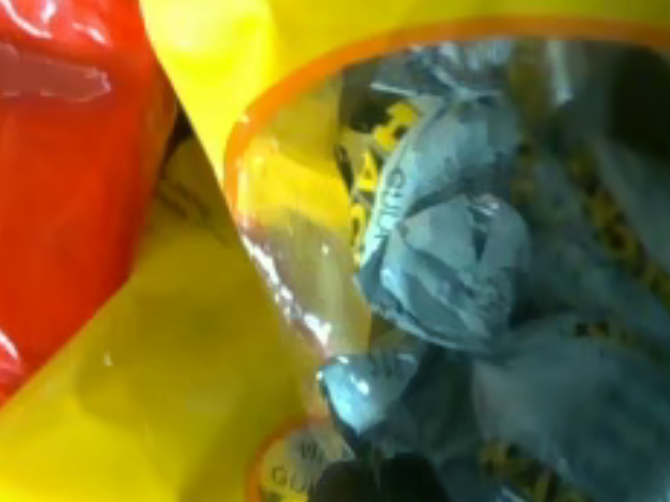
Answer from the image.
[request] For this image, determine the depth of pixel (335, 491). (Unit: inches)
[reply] 3.4 inches.
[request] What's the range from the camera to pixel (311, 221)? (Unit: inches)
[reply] 3.2 inches.
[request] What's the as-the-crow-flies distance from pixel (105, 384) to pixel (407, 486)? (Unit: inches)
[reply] 1.2 inches.
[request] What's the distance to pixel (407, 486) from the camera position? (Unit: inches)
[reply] 3.3 inches.
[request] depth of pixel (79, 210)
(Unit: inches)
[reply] 3.6 inches.
